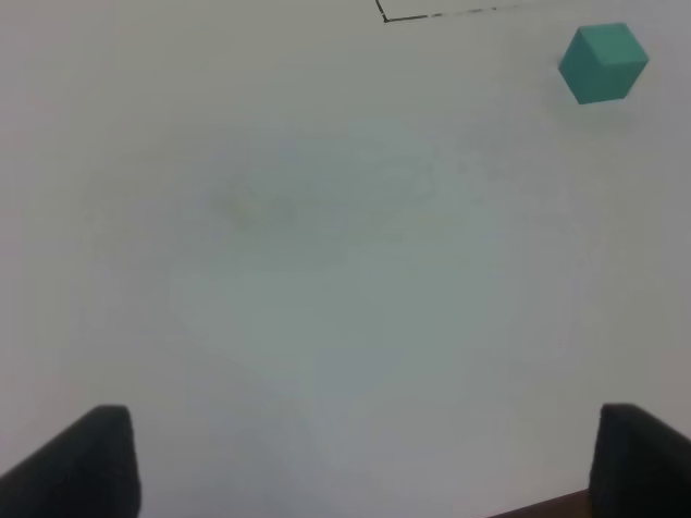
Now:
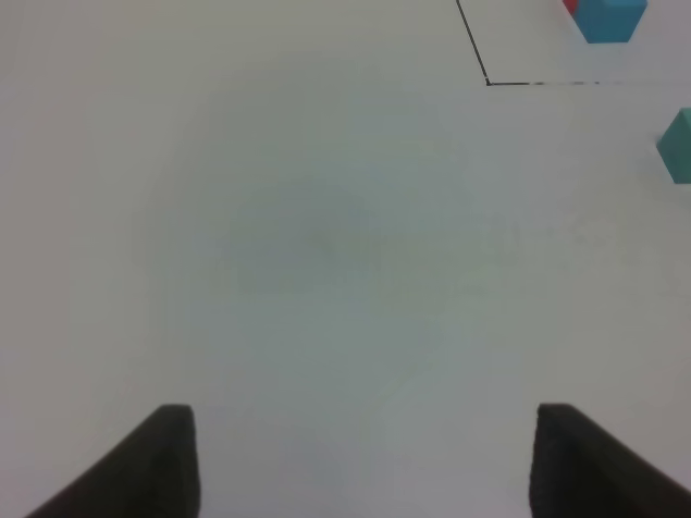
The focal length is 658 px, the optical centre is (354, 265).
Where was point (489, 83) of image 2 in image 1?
[386, 19]
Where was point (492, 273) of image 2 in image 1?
[409, 219]
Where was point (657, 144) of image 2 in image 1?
[559, 66]
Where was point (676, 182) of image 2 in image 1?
[580, 103]
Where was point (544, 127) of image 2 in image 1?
[446, 61]
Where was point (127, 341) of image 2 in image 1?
[34, 341]
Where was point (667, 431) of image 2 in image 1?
[591, 351]
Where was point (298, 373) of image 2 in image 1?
[223, 349]
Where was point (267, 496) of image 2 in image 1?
[205, 479]
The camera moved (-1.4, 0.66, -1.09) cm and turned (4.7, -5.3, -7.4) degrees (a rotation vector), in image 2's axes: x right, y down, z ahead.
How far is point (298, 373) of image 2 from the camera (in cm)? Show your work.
In image 1: (223, 349)
Lens distortion: small
With the camera's turn undone = (223, 349) rotated by (-4.7, 5.3, 7.4) degrees = (271, 389)
Disparity in x = 271 − 298 = -27 px
Pixels from centre = 271 − 354 = -83 px
Depth = (focal length × move right − pixels from centre × move ahead) / disparity = (658 × (-1.4) − (-83) × (-1.09)) / (-27) = (-921.2 − 90.47) / (-27) = -1011.67 / (-27) = 37.5 cm
